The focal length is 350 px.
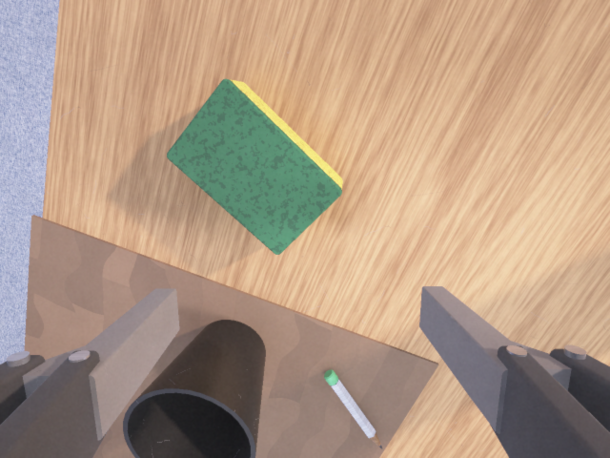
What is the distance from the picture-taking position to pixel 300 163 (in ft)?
0.650

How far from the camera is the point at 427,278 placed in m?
0.251

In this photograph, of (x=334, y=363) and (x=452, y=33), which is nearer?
(x=452, y=33)

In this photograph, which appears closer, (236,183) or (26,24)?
(236,183)

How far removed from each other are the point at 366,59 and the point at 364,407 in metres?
0.269

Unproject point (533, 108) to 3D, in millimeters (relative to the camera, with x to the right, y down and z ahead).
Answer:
(136, -72, 207)

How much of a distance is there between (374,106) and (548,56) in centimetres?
9.9

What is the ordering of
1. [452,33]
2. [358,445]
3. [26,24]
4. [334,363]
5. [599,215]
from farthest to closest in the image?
[26,24], [358,445], [334,363], [599,215], [452,33]

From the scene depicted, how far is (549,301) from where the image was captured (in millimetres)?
247

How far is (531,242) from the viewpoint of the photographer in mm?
234

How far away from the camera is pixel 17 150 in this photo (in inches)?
48.55

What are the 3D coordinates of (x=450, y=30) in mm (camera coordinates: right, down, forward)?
(83, -113, 198)

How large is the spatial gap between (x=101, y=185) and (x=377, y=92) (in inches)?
8.09

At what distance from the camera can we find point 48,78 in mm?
1134

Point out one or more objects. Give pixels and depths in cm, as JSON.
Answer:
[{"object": "pencil", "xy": [352, 405], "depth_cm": 28.6}, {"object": "sponge", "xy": [255, 166], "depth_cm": 20.2}, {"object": "cup", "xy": [195, 421], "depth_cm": 25.9}]

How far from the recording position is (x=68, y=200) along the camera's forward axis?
0.262 metres

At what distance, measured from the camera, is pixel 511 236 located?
23.4 cm

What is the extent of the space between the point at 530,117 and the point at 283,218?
0.161 meters
